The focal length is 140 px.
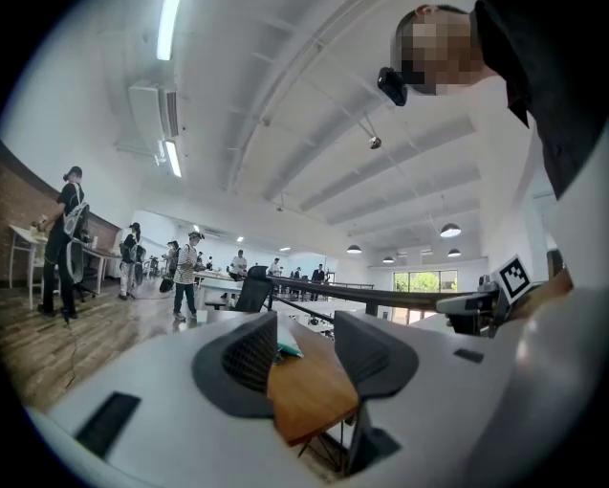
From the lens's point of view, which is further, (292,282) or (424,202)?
(424,202)

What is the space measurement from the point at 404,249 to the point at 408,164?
12.898 feet

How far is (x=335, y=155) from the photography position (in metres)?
2.821

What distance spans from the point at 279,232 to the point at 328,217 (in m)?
2.065

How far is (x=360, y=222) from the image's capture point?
207.69 inches

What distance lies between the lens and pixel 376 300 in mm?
686

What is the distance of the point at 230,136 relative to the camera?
7.295 feet

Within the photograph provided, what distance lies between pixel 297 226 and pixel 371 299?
14.897 feet

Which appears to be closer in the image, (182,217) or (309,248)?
(182,217)

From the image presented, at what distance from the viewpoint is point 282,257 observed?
211.04 inches

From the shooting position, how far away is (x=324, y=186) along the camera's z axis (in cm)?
396.2

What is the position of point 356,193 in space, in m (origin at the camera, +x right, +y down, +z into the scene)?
(1.533, -1.490, 4.007)

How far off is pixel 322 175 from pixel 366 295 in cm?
344.8

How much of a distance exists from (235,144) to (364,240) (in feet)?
18.873

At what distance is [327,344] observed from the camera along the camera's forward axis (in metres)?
0.611

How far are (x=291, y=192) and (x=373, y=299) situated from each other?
4135 millimetres

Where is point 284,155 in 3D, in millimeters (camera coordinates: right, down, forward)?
(-444, -1968, 2881)

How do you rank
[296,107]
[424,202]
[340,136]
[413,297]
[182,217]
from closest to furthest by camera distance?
1. [413,297]
2. [296,107]
3. [340,136]
4. [182,217]
5. [424,202]

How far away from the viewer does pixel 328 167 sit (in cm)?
322.4

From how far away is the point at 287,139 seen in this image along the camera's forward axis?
8.022 ft

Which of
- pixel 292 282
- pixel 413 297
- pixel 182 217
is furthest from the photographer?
pixel 182 217

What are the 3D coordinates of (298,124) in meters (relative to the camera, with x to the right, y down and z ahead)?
(-0.100, -2.132, 2.134)
